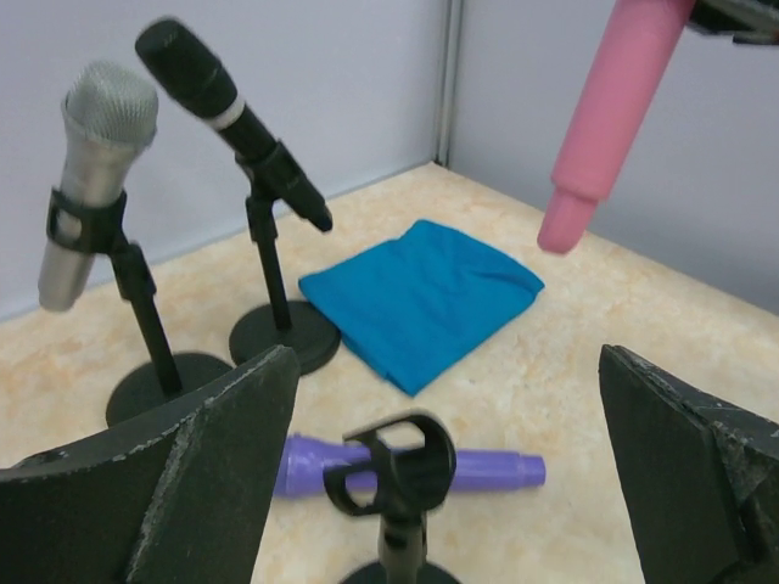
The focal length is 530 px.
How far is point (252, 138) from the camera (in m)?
0.417
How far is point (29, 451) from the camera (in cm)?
43.2
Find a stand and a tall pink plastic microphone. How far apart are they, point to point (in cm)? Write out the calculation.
Stand: pixel (412, 492), depth ≈ 21.0 cm
Tall pink plastic microphone: pixel (584, 158), depth ≈ 25.0 cm
Offset in the image plane ≈ 16.4 cm
Depth offset = 25.0 - 21.0 = 4.0 cm
Distance = sqrt(offset in the image plane^2 + depth offset^2) = sqrt(16.4^2 + 4.0^2) = 16.9 cm
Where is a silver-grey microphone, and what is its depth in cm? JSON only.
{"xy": [111, 104], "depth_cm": 29.8}
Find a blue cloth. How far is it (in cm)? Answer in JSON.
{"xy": [426, 292], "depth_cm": 62.2}
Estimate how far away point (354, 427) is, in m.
0.481
